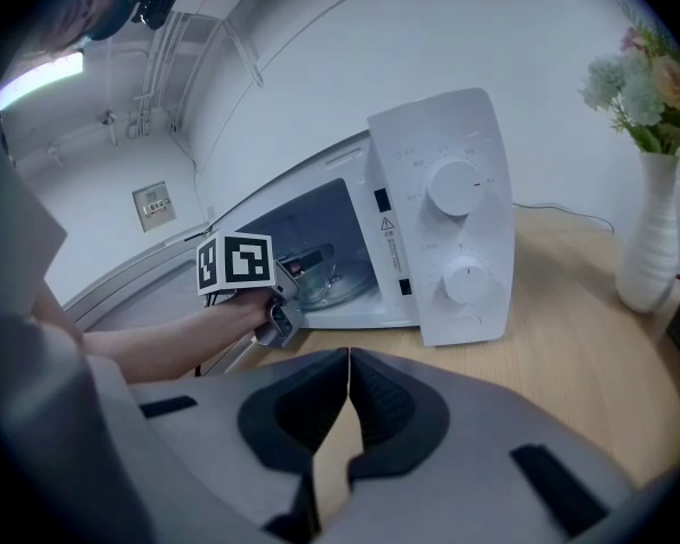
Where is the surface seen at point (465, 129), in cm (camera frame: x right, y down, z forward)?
(8.7, -10.0, 8.1)

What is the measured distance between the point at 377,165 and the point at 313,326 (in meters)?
0.273

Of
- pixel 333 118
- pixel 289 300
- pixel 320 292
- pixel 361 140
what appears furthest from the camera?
pixel 333 118

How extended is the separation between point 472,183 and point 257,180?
5.276ft

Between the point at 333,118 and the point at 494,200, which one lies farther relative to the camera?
the point at 333,118

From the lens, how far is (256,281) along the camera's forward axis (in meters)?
0.190

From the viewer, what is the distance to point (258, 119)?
993mm

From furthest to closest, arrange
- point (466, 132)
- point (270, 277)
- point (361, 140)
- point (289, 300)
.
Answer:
point (289, 300)
point (270, 277)
point (361, 140)
point (466, 132)

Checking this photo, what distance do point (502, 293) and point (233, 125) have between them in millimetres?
2039

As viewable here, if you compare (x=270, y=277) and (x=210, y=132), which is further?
(x=210, y=132)

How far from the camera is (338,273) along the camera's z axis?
41.9cm

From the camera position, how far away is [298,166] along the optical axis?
6.79 inches

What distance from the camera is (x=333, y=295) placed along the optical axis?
0.331m

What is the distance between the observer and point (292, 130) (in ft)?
3.017

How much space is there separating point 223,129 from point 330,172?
204.6 centimetres

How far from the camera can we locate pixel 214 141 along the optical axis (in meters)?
1.382

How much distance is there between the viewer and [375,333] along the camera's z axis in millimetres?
268

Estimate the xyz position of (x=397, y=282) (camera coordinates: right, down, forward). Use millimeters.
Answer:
(68, 13, 200)

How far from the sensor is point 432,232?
127 mm

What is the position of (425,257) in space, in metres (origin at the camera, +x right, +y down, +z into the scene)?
(0.075, -0.012, 0.141)

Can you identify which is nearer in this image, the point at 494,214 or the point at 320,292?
the point at 494,214

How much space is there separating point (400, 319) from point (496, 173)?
0.200 m

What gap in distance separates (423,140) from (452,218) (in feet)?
0.208
